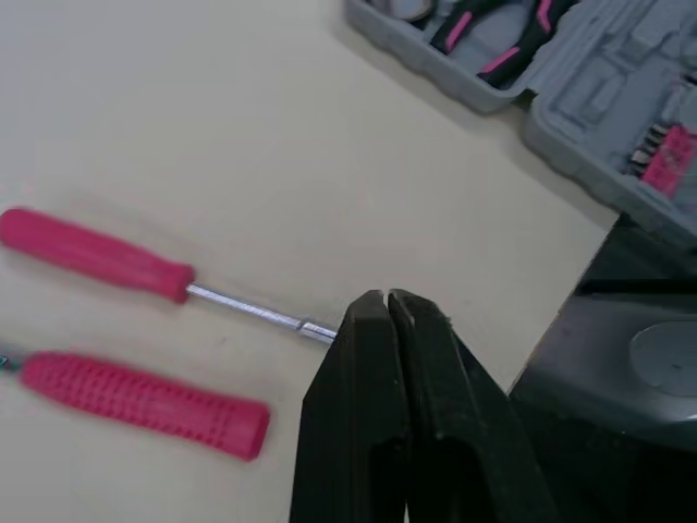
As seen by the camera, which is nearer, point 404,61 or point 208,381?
point 208,381

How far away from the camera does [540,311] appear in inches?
8.38

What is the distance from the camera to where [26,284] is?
0.629 ft

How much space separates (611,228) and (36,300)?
0.943ft

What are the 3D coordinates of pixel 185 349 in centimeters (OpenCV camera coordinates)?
(-7.4, 3.9, 19.2)

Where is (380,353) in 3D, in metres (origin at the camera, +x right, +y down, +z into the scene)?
(0.005, 0.015, 0.070)

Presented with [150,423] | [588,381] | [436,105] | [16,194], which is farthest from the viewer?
[588,381]

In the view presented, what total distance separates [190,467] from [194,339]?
0.05m

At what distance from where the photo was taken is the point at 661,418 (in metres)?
0.27

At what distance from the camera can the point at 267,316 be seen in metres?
0.19

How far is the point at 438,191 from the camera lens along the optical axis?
225 mm

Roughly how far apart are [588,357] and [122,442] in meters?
0.30

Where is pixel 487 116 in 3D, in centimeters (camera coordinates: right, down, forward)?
(7.7, -8.3, 24.2)

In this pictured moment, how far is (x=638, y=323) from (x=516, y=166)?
0.16m

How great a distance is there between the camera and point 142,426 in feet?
0.56

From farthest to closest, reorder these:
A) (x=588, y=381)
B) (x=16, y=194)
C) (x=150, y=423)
(x=588, y=381) → (x=16, y=194) → (x=150, y=423)

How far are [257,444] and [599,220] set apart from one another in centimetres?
20.5

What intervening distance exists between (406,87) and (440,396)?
217mm

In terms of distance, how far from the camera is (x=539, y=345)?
0.692ft

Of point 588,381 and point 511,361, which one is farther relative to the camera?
point 588,381

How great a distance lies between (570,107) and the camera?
237 mm

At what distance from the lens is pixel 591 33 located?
243mm

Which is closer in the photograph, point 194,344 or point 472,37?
point 194,344
